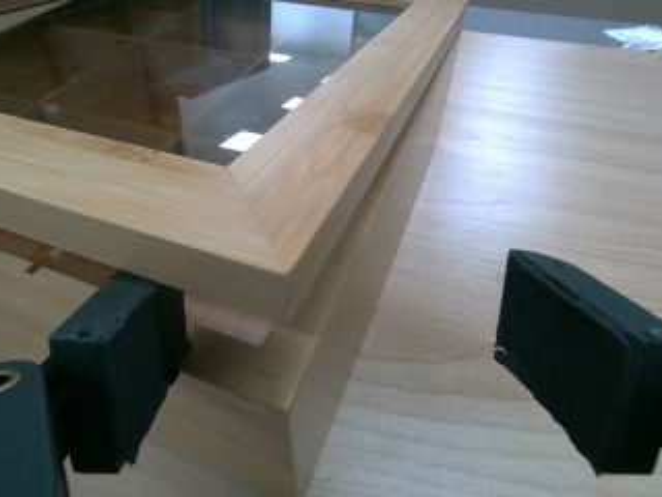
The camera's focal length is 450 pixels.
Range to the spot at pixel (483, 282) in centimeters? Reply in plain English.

The range from the camera to the spot at pixel (483, 282) is 21.6 cm.

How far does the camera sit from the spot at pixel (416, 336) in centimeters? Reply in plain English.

The spot at pixel (416, 336) has a depth from the camera of 19.5 cm.

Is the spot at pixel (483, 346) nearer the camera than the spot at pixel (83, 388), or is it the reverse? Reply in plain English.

Checking the spot at pixel (483, 346) against the spot at pixel (83, 388), the one with less depth is the spot at pixel (83, 388).

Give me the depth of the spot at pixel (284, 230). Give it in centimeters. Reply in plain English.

From the look of it, the spot at pixel (284, 230) is 7.5 cm from the camera.

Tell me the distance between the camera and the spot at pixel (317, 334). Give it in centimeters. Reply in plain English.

The camera is separated from the spot at pixel (317, 334) by 9.4 cm.

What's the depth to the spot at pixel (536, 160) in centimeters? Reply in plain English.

The depth of the spot at pixel (536, 160) is 28.0 cm.

